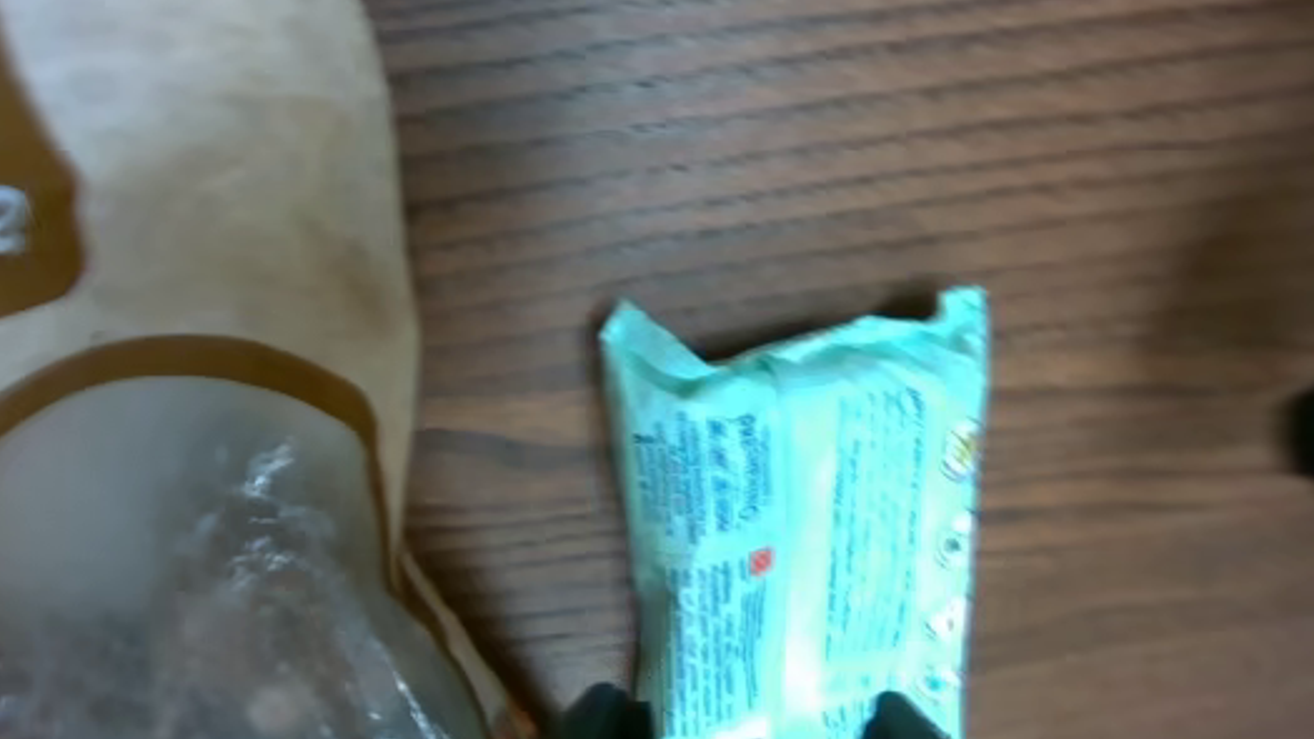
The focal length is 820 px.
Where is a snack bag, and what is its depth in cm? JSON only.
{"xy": [231, 715], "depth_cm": 12.7}
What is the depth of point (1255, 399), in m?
0.214
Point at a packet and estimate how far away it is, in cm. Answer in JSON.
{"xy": [799, 449], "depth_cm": 14.9}
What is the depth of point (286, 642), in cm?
12.8
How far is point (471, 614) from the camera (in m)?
0.170
